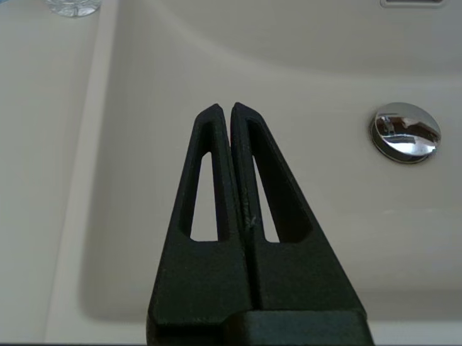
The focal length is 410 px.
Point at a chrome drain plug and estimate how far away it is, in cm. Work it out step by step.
Location: (406, 133)
Edge pixels: (373, 115), (435, 151)
Size in the image = sqrt((435 - 373)**2 + (151 - 115)**2) = 72 px
True size ~ 6.9 cm
Depth = focal length * true size / size in the image = 410 * 6.9 / 72 = 39.3 cm
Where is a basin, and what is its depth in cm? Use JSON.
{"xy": [290, 61], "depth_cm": 45.9}
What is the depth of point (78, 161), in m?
0.263
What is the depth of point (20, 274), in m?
0.283
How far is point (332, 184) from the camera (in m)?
0.397
